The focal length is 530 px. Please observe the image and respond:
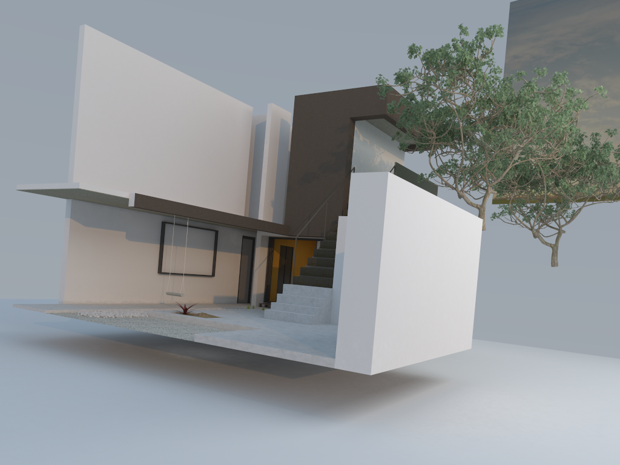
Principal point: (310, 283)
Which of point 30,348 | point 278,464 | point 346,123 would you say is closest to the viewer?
point 278,464

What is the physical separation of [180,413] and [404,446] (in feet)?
8.50

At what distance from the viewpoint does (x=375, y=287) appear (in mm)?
6196

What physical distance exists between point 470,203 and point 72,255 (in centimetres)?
856

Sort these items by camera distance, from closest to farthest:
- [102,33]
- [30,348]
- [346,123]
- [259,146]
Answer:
[30,348] < [102,33] < [346,123] < [259,146]

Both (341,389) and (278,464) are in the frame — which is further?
(341,389)

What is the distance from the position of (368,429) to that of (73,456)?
10.4ft

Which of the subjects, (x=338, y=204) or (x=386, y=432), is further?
(x=338, y=204)

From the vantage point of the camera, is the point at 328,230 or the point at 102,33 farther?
the point at 328,230

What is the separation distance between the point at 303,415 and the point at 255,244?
10.3 meters

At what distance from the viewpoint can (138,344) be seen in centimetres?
1108

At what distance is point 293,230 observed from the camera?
46.8 feet

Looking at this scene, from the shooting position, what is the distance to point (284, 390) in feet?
25.9

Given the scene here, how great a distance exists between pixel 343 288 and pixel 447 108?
6262 mm

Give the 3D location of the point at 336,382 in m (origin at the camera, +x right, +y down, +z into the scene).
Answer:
(0.44, 1.64, 8.85)

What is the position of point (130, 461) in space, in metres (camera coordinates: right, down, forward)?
(-1.56, 1.55, 4.64)

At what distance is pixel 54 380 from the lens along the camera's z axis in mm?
7326

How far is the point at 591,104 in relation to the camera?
2104 centimetres

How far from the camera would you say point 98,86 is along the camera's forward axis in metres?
11.4

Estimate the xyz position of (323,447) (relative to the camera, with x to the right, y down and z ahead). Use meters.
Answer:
(0.13, 1.68, 5.46)

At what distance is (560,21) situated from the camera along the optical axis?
2202 centimetres

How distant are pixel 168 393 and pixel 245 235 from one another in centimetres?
927

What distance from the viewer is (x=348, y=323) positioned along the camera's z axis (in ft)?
20.9
